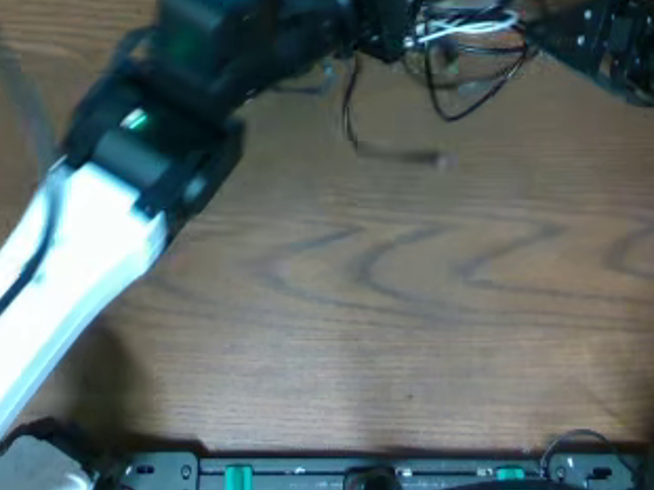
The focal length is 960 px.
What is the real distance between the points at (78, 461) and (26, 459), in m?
0.051
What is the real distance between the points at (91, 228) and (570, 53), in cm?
41.9
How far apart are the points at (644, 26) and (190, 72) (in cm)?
37.4
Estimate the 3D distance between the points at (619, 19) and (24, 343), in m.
0.493
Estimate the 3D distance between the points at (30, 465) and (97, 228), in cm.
25.6
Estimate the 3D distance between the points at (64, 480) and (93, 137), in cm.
28.7
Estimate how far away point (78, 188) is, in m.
0.482
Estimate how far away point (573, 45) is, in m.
0.818
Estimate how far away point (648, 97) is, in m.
0.740
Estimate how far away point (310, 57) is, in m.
0.562
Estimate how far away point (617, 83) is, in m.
0.734
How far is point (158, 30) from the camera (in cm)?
48.6
